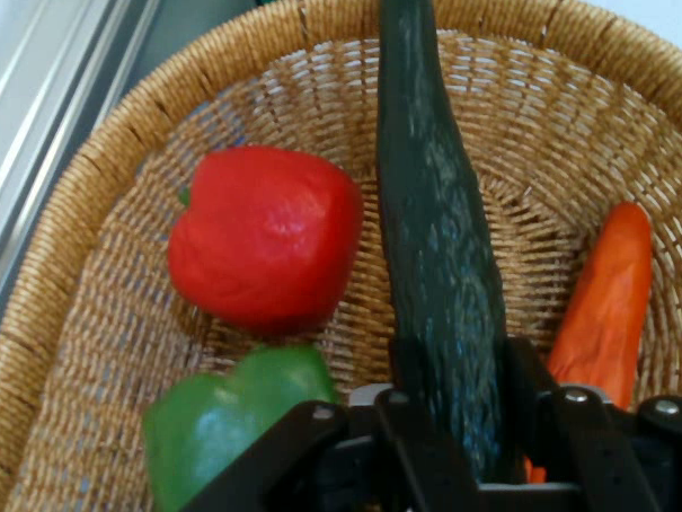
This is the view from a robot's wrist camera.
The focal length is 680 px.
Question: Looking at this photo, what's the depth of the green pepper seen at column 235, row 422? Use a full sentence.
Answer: The camera sees the green pepper seen at column 235, row 422 at a depth of 20.8 centimeters.

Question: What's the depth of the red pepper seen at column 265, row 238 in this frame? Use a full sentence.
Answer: The camera is separated from the red pepper seen at column 265, row 238 by 23.2 centimeters.

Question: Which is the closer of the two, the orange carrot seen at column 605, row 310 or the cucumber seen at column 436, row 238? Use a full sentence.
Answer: Comparing the orange carrot seen at column 605, row 310 with the cucumber seen at column 436, row 238, the nearer to the camera is the cucumber.

